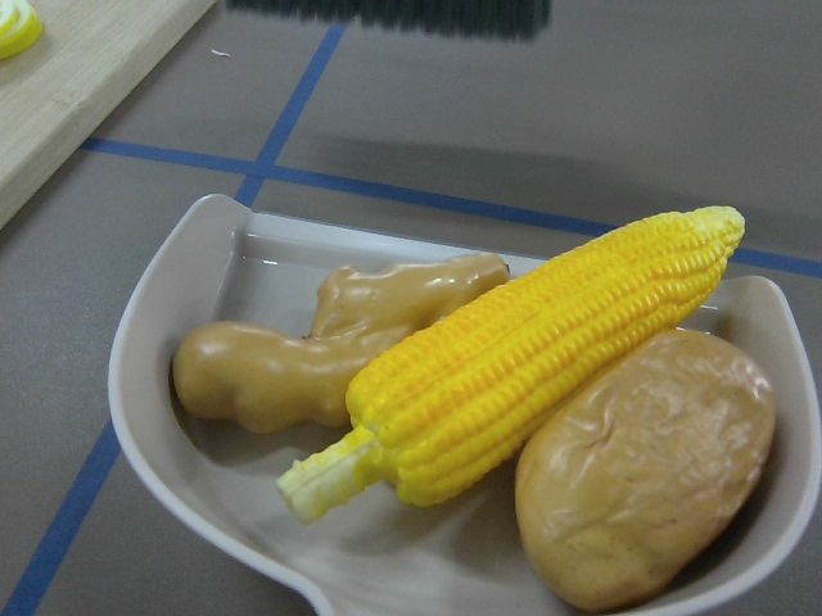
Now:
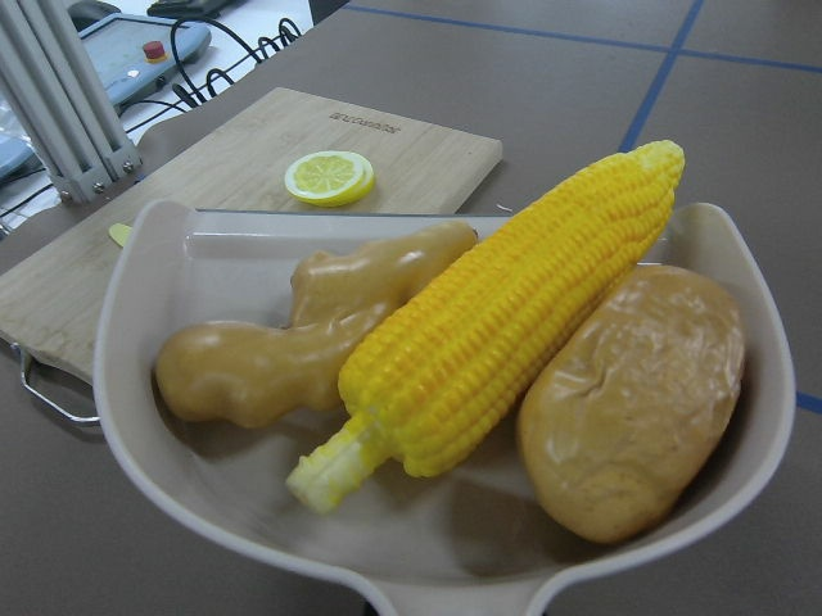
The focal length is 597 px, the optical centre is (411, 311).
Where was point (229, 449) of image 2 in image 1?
moved
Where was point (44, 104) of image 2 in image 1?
out of view
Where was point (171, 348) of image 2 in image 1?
moved
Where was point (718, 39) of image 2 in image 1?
out of view
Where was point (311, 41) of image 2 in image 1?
out of view
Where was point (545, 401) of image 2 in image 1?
moved
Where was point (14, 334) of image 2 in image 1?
out of view
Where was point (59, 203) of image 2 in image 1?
out of view
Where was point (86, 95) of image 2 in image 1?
out of view
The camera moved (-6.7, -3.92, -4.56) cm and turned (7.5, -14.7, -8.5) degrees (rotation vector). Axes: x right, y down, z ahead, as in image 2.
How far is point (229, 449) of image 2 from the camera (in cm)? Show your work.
Same point in image 1: it moved, so can't triangulate
Depth by eye ≈ 21.4 cm
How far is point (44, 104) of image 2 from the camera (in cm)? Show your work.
Same point in image 1: out of view, so can't triangulate
Depth by eye ≈ 43.6 cm
